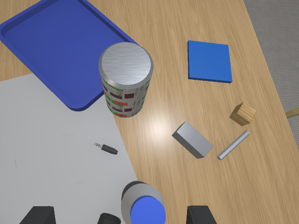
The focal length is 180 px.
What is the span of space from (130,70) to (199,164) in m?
0.201

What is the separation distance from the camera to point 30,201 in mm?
262

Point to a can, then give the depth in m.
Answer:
(125,77), 0.212 m

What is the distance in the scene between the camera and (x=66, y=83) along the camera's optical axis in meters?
0.324

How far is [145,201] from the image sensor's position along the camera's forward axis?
15.9 centimetres

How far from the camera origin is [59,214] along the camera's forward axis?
26.3 cm

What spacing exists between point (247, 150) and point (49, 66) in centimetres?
39.0

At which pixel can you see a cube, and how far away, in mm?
(243, 114), 326 mm

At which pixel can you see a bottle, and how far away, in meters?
[142, 208], 0.157 meters

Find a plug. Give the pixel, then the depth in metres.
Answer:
(107,149), 0.292 metres

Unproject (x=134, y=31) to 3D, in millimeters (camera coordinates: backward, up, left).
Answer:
(-385, 169, 31)

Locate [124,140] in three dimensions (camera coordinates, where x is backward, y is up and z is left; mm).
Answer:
(-311, -48, 44)

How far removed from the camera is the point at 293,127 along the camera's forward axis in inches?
51.31

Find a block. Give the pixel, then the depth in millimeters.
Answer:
[192, 140], 294 millimeters

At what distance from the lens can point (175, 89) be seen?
13.99 inches

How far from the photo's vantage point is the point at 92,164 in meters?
0.290

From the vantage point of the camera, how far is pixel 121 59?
21.8 centimetres
